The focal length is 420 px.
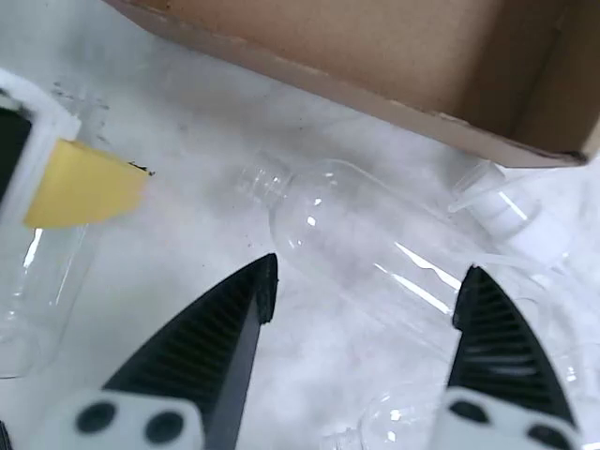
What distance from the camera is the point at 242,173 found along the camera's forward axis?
7.54 inches

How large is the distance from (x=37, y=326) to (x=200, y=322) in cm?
14.3

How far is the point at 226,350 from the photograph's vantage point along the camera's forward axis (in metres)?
0.096

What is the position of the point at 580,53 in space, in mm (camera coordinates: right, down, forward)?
(92, -58, 142)

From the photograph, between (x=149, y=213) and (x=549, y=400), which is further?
(x=149, y=213)

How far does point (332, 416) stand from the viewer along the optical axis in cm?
19.6

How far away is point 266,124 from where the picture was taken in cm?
19.0

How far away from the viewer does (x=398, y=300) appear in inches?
7.50

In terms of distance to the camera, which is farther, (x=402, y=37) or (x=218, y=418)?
(x=402, y=37)

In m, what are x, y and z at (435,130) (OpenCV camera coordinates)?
(0.047, -0.035, 0.155)

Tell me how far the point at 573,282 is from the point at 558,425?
0.454 ft

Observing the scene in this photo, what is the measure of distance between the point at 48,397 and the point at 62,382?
1.0cm

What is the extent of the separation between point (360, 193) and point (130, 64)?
0.121 metres

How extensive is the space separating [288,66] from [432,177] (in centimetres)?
8.4

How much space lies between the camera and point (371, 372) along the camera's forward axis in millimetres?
193

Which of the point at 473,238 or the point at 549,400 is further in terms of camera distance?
the point at 473,238

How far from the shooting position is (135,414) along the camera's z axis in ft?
0.236

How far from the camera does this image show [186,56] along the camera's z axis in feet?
0.627

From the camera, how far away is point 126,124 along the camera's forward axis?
0.643 ft

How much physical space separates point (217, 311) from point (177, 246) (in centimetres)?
9.4

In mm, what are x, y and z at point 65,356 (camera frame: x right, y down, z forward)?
(-115, 63, 202)
